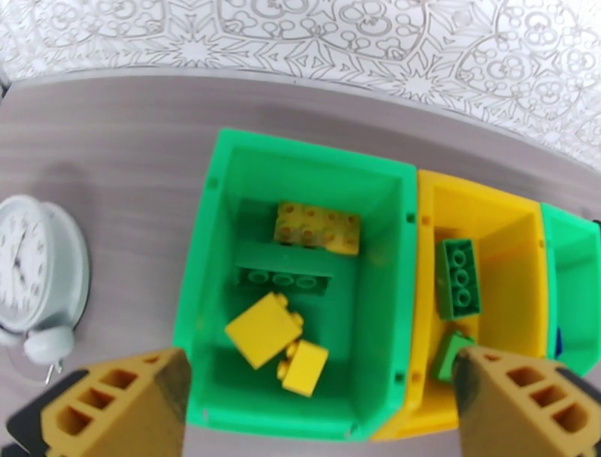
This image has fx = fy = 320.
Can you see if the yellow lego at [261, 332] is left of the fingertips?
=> yes
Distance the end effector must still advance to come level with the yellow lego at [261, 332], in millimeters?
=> about 71 millimeters
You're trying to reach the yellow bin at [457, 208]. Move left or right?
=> right
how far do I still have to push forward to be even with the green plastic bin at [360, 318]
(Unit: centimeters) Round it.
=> about 10 centimeters
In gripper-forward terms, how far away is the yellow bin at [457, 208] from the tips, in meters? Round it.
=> about 0.13 meters
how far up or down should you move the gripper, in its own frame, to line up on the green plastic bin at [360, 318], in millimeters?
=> down by 74 millimeters
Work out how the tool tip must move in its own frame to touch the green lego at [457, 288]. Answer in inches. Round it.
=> right by 4 inches, down by 3 inches and forward by 5 inches
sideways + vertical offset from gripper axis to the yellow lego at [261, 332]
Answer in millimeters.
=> left by 34 millimeters and down by 61 millimeters
